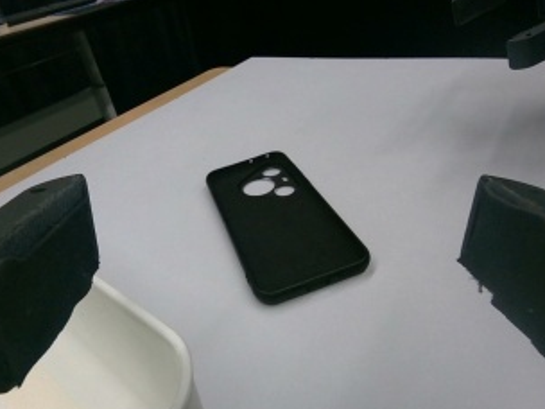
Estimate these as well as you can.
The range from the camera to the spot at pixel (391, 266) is 10.0 inches.
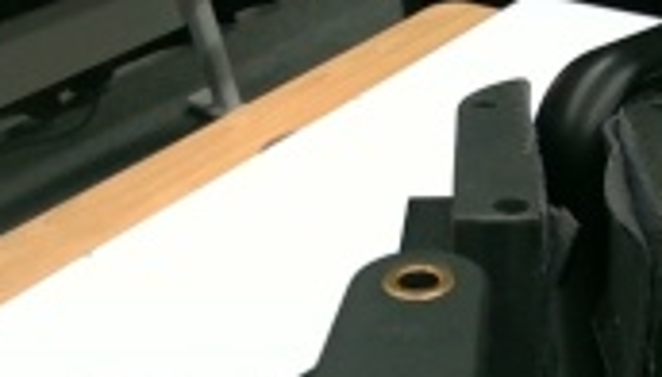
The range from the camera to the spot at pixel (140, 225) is 19.7 inches.
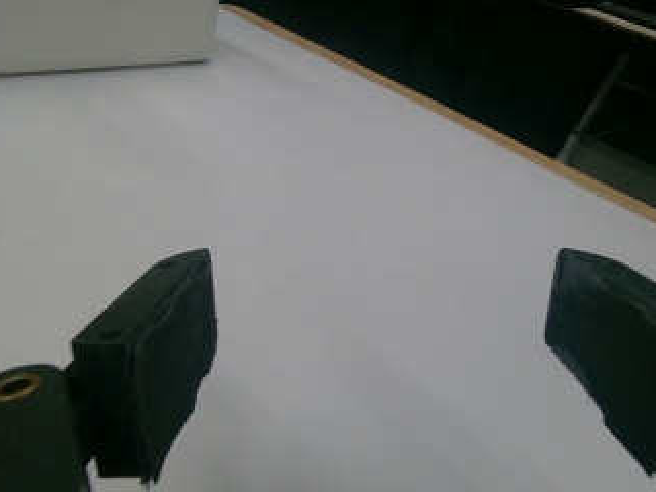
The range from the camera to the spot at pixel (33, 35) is 12.1 inches.
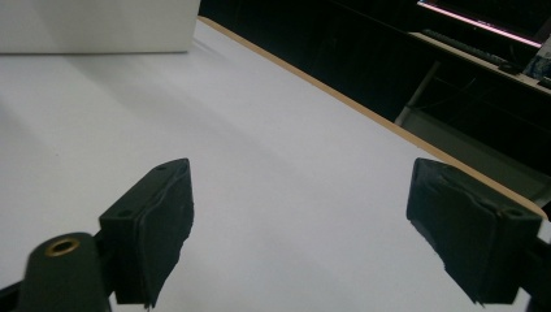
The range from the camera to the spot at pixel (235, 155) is 10.6 inches.
